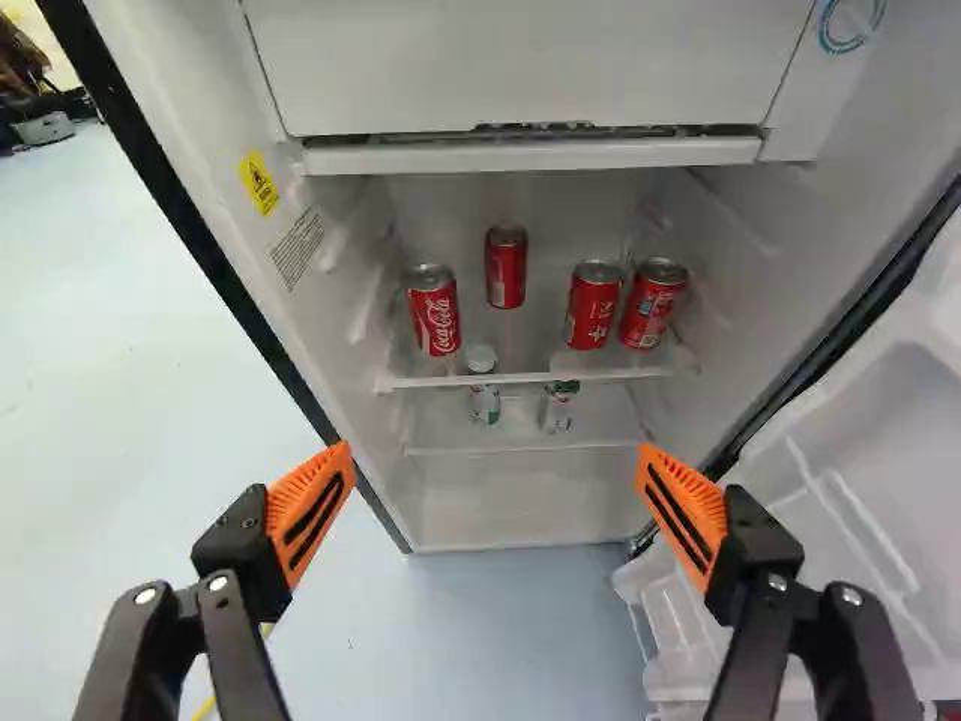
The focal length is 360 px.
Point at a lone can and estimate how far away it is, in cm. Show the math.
Position in the image: (434, 313)
Endpoints: (428, 263), (436, 356)
Span in pixels = sqrt((436 - 428)^2 + (356 - 263)^2) = 93 px
True span ≈ 11.1 cm
Distance = focal length * true span / span in pixels = 360 * 11.1 / 93 = 43.0 cm
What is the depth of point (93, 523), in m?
0.711
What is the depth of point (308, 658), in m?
0.576
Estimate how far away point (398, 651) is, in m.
0.583
